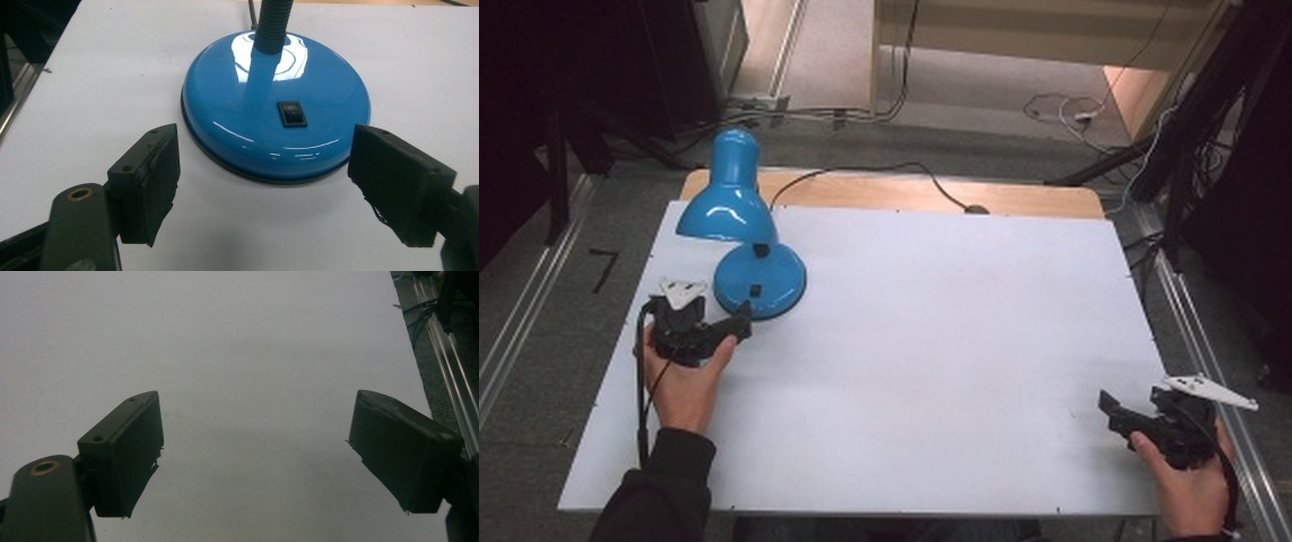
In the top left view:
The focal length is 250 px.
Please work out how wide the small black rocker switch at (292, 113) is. I'd put it at 1.4 cm.
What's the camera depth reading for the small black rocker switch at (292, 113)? Maybe 15.7 cm.
